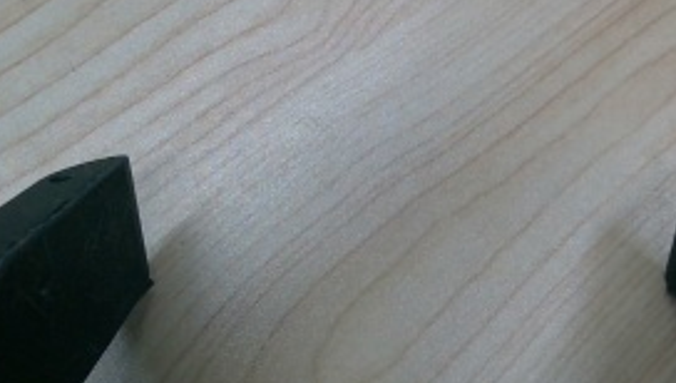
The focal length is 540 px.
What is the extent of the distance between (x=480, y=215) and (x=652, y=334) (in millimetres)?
35

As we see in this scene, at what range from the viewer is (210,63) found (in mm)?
114

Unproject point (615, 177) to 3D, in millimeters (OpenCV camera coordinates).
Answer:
(53, -3, 100)

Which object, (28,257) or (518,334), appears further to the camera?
(518,334)

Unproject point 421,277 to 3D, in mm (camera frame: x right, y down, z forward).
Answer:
(15, 15, 95)

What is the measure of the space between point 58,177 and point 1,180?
0.041 m

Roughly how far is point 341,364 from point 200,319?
0.026 metres

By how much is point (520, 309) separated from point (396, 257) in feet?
0.077

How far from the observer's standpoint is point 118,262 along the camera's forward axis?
0.077 meters

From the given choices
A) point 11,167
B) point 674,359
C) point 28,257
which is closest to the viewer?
point 28,257

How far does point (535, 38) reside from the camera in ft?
0.371

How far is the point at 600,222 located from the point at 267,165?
0.063 metres

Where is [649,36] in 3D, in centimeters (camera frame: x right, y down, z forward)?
(6.7, -3.3, 11.2)

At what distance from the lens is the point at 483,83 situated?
10.9 centimetres

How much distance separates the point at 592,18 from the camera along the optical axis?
0.375 feet

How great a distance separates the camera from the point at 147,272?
0.094 m

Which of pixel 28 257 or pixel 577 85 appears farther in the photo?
pixel 577 85

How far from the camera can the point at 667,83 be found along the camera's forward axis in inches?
4.22

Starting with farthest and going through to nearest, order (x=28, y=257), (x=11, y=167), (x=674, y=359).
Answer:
(x=11, y=167) → (x=674, y=359) → (x=28, y=257)

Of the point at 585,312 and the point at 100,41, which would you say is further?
the point at 100,41

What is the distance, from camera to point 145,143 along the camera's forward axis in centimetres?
10.8

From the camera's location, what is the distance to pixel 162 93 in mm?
112
